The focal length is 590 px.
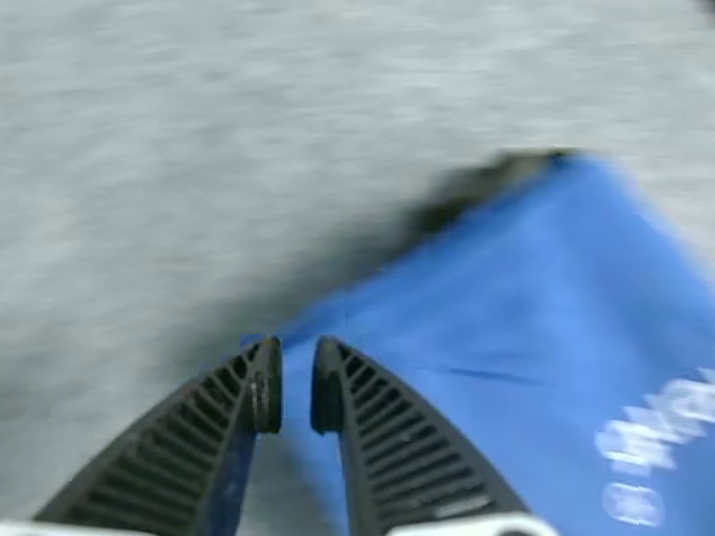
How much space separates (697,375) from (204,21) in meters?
0.306

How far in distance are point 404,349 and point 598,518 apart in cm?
10.0

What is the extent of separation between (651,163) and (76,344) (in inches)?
12.49

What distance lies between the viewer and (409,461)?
94 millimetres

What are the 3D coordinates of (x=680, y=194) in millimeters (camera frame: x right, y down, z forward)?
(179, -41, 330)

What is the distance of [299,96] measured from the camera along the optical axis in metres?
0.326

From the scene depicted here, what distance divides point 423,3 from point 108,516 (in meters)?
0.338

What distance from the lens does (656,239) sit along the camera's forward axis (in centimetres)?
25.7

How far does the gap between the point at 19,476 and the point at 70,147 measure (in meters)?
0.160

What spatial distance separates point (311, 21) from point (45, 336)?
0.723ft

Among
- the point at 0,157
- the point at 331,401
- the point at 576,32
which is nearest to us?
the point at 331,401

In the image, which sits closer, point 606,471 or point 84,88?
point 606,471

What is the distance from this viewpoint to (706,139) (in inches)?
13.44

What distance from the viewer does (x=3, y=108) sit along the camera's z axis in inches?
12.09

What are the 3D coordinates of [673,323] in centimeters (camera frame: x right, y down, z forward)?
(13.4, 2.3, 25.4)

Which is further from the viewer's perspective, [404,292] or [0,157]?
[0,157]

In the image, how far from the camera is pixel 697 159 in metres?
0.337

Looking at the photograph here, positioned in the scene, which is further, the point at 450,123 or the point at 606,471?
the point at 450,123

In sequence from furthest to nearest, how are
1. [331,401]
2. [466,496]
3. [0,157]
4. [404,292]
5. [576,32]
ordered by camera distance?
[576,32] > [0,157] > [404,292] > [331,401] > [466,496]

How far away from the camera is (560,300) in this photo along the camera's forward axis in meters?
0.246

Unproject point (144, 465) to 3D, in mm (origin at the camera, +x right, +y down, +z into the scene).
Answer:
(-32, 30, 90)

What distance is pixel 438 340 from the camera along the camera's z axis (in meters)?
0.237

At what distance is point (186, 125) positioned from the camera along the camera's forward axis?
1.032 ft
